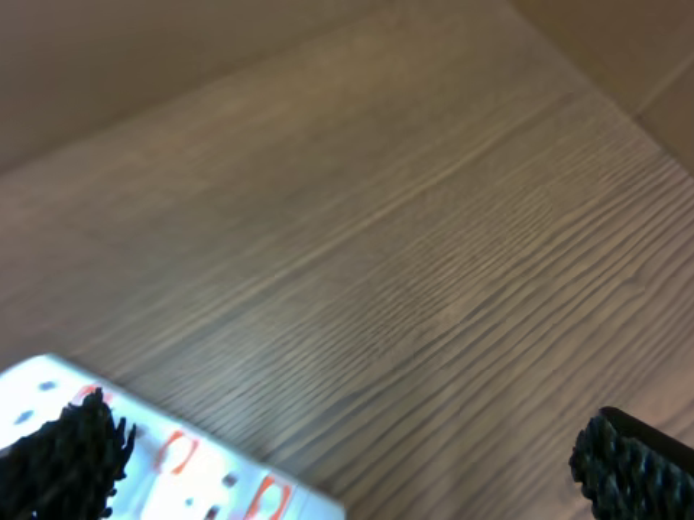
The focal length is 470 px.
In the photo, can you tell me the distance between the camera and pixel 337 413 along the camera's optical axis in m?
0.28

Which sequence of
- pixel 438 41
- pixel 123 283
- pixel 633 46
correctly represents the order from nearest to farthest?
pixel 123 283 < pixel 633 46 < pixel 438 41

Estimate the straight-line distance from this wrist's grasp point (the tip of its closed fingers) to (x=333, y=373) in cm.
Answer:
19.7

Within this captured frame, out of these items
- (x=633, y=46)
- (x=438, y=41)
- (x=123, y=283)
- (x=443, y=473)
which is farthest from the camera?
(x=438, y=41)

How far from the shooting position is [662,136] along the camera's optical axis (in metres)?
0.37

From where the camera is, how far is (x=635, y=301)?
0.32 m

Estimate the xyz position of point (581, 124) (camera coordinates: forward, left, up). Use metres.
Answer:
(0.378, -0.194, 0.112)

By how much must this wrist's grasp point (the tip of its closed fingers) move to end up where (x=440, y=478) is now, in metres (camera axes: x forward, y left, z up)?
(0.176, -0.051, -0.093)

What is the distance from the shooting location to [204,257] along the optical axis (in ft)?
1.02

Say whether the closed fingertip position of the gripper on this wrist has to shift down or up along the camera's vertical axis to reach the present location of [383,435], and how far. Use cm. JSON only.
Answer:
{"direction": "down", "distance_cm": 6.9}

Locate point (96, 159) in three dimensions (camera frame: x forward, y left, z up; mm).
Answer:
(330, 174, 70)

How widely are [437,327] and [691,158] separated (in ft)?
0.82

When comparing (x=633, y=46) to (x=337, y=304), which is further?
(x=633, y=46)

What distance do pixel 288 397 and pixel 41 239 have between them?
0.19m

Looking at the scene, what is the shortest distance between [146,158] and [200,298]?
113 millimetres

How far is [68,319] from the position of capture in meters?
0.29

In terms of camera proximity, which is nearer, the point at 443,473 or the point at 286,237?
the point at 443,473

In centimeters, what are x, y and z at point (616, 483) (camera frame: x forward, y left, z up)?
(8.4, -5.0, -4.1)

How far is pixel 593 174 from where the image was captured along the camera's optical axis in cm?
36.1

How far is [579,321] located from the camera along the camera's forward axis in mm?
314

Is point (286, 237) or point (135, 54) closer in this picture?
point (286, 237)

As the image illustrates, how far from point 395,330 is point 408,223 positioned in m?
0.08

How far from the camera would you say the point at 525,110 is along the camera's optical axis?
38.0cm

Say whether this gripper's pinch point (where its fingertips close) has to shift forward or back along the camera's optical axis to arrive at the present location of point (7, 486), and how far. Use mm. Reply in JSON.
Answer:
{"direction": "back", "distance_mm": 29}

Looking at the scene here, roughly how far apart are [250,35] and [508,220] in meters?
0.24

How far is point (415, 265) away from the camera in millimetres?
320

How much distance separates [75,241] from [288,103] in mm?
178
